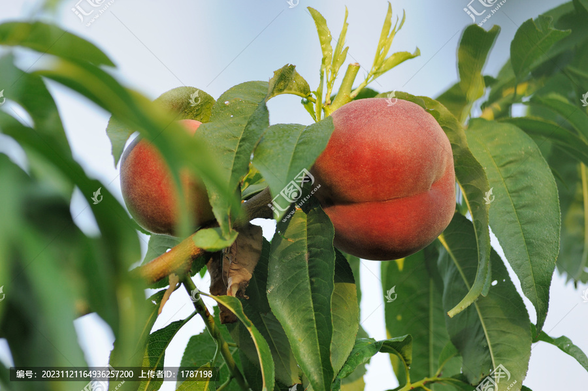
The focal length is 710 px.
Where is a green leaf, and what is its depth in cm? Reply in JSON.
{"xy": [468, 188], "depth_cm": 36.6}
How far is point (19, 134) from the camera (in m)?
0.196
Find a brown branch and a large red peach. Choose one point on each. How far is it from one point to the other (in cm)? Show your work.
Brown branch: at (189, 249), depth: about 29.8 cm
Large red peach: at (385, 179), depth: about 31.2 cm
Offset across the image: about 8.9 cm
Depth offset = 31.2 - 29.8 = 1.4 cm
Distance = sqrt(offset across the image^2 + depth offset^2) = sqrt(8.9^2 + 1.4^2) = 9.0 cm
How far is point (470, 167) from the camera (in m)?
0.362
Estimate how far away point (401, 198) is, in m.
0.323
